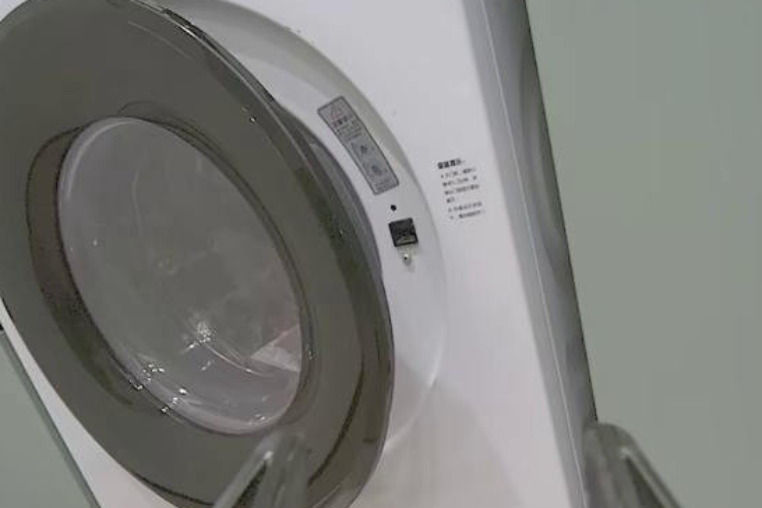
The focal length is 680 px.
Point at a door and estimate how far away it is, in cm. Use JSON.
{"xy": [14, 129], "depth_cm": 61.6}
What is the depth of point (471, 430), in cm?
64.2
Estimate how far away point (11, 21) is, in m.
0.551
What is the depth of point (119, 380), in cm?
73.2
